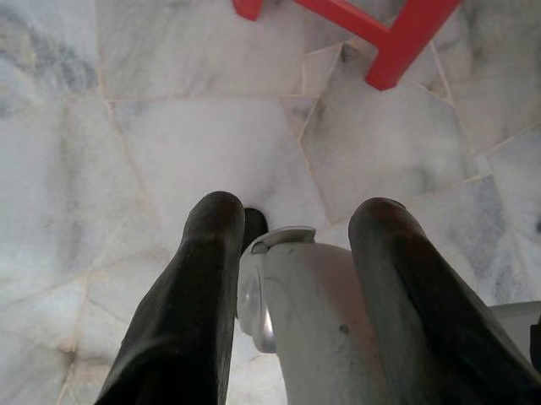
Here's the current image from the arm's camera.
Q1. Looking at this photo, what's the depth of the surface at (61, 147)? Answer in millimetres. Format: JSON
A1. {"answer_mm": 601}

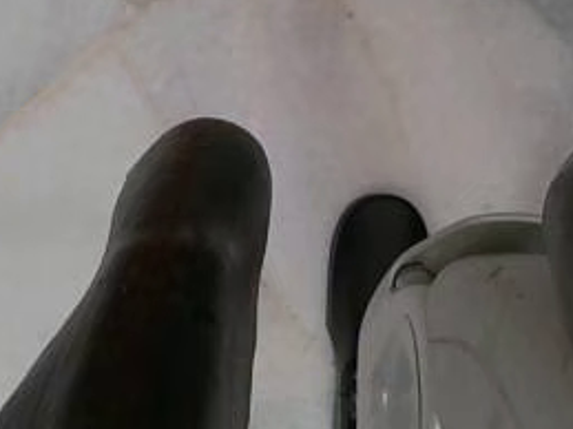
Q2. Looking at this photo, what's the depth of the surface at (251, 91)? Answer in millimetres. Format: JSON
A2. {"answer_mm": 621}

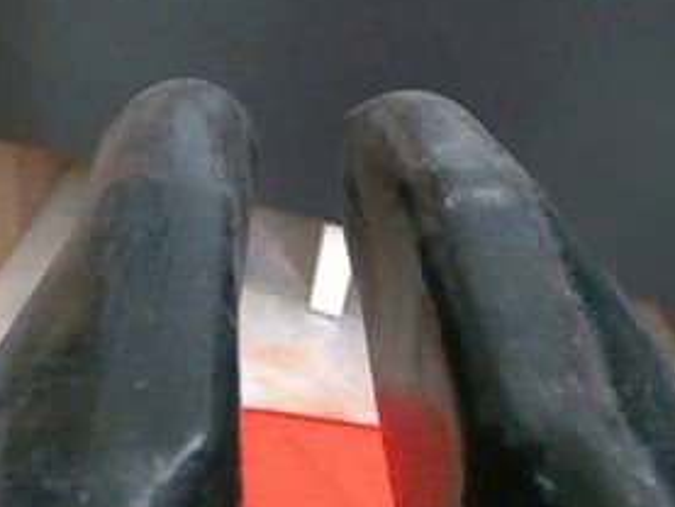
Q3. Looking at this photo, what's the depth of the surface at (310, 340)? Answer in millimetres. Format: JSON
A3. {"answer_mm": 1126}

